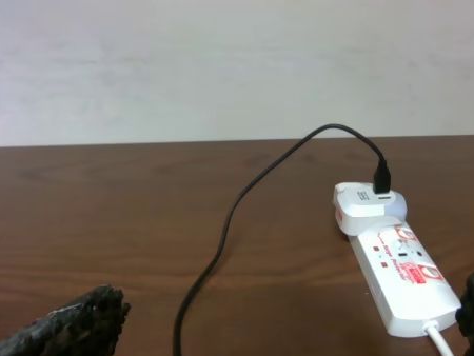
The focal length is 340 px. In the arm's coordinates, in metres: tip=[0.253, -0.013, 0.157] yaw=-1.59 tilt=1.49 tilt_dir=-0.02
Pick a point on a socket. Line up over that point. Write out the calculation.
Socket: at (400, 268)
Spot straight below the gripper: below the picture
Offset right in the picture ~ 0.107 m
Offset up in the picture ~ 0.170 m
Picture right, in the arm's axes = (cos(yaw), sin(yaw)) = (cos(-1.59), sin(-1.59)) = (-0.019, -1.000)
Picture up, in the arm's axes = (-sin(yaw), cos(yaw)) = (1.000, -0.019)
Move = offset right * picture right + offset up * picture up = 0.107 * (-0.019, -1.000) + 0.170 * (1.000, -0.019) = (0.168, -0.110) m
Target = tip + move = (0.253, -0.013) + (0.168, -0.110) = (0.421, -0.123) m
Length of the move = sqrt(0.168**2 + (-0.110)**2) = 0.201 m
Lined up already (within 0.02 m)? 0.201 >= 0.02, so no
